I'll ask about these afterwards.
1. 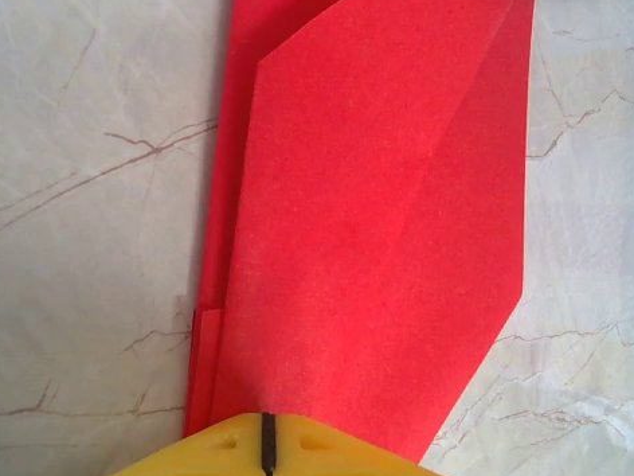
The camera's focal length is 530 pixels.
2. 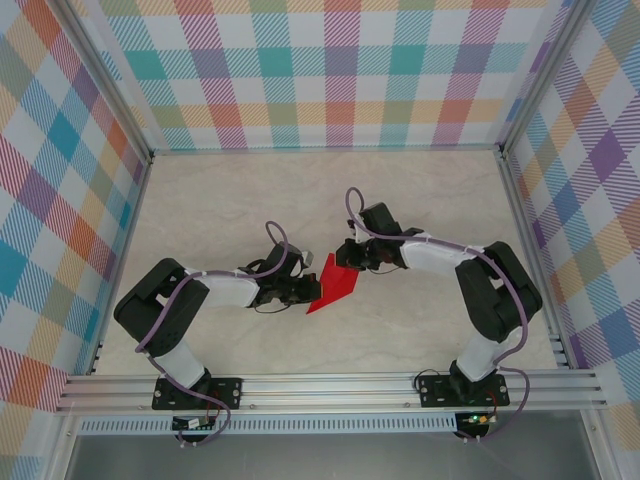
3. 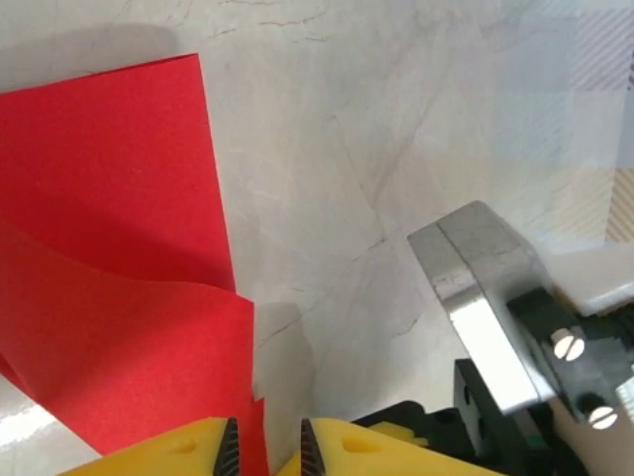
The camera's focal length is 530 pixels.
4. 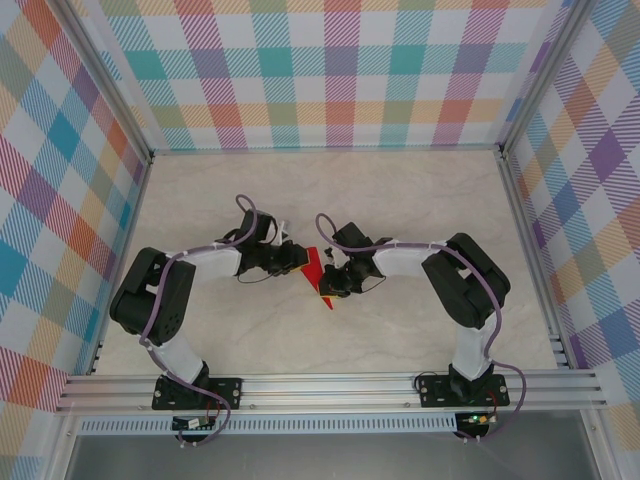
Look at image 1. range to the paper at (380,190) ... 10.7 centimetres
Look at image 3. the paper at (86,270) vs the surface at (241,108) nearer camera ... the paper at (86,270)
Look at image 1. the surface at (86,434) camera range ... 7.3 centimetres
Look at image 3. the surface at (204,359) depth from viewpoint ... 13.6 centimetres
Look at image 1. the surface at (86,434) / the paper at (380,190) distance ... 6.8 centimetres
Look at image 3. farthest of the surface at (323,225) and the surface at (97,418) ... the surface at (323,225)
